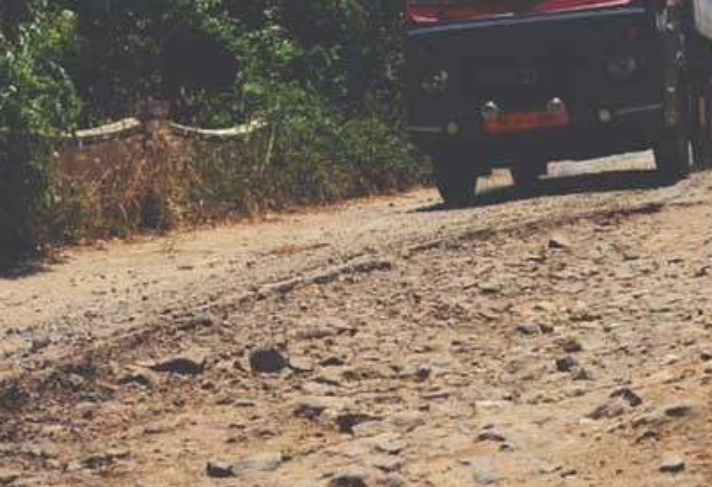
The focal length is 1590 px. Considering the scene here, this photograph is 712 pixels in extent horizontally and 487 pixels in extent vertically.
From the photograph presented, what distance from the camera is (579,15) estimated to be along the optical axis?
38.9ft

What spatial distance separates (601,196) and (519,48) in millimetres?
1880

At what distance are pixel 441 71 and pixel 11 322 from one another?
5.24 meters

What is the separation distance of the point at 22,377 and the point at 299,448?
1.27 metres

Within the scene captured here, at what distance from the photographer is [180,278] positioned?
896cm

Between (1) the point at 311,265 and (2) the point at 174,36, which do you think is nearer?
(1) the point at 311,265

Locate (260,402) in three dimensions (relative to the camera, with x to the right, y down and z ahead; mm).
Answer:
(-353, 586, 5886)

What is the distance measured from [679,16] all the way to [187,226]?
4518mm

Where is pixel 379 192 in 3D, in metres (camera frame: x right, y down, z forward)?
(0.25, -0.54, 16.89)

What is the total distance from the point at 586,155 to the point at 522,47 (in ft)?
3.60

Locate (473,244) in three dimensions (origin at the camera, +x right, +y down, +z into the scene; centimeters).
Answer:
(62, 0, 844)

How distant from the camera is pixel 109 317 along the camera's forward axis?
736cm

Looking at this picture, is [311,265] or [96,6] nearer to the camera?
[311,265]

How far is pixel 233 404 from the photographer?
5901mm

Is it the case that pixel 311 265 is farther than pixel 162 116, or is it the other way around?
pixel 162 116

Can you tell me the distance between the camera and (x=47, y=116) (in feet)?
38.7

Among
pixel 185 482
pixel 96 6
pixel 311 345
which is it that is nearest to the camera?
pixel 185 482

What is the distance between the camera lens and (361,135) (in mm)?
17005

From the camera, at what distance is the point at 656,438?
475 centimetres

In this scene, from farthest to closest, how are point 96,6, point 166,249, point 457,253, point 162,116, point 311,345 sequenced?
point 96,6
point 162,116
point 166,249
point 457,253
point 311,345

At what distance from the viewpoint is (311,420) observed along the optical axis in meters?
5.62

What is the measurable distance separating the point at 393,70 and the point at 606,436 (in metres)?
15.5

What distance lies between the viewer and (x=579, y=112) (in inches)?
472
